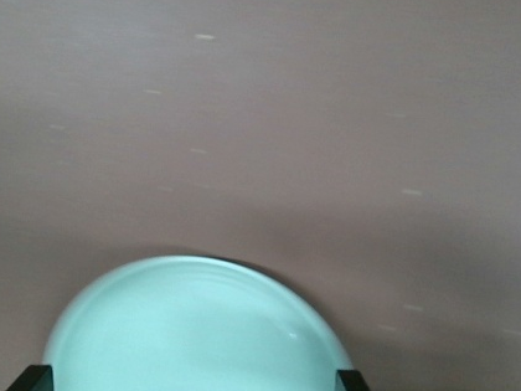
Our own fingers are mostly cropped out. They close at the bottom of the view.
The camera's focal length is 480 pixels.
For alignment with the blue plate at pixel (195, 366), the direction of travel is left.
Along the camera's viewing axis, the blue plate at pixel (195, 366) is 0.32 meters out.
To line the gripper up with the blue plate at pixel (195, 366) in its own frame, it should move 0.01 meters left and 0.07 meters down.
